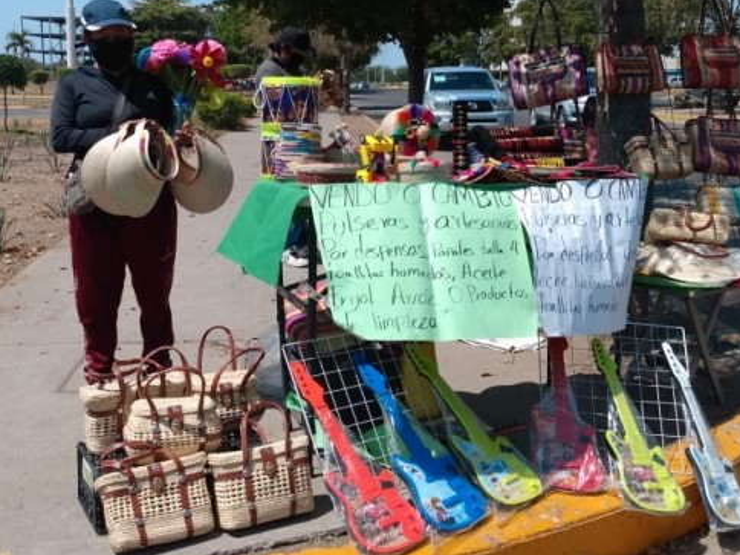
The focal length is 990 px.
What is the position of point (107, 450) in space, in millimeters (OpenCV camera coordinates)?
(-936, 614, 3594)

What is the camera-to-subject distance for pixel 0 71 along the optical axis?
3027 cm

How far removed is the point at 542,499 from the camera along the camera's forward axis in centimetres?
366

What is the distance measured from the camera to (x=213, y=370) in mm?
5306

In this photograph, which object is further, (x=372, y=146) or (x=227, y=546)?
(x=372, y=146)

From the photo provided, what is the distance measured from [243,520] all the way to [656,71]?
10.8ft

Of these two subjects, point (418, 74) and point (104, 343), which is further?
point (418, 74)

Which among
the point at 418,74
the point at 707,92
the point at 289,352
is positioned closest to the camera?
the point at 289,352

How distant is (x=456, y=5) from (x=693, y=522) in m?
12.0

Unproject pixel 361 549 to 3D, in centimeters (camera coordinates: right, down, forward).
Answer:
(-3, 90, 337)

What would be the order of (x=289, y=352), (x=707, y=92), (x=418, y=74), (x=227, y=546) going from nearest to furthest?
(x=227, y=546) → (x=289, y=352) → (x=707, y=92) → (x=418, y=74)

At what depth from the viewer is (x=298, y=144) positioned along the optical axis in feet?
13.5

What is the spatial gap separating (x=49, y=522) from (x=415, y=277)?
1.59 m

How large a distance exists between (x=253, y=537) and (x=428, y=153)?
175cm

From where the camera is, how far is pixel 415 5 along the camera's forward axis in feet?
48.2

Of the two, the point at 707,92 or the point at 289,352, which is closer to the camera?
the point at 289,352

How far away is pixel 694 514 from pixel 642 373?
3.28ft

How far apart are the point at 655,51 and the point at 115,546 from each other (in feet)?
12.1

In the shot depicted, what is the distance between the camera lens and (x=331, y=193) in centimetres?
372

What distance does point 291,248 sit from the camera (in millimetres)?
5222

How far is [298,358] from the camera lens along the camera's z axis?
4.15 meters

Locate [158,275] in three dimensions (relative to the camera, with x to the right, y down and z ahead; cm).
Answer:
(-92, -1, 433)

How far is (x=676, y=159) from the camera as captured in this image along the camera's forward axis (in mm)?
5011
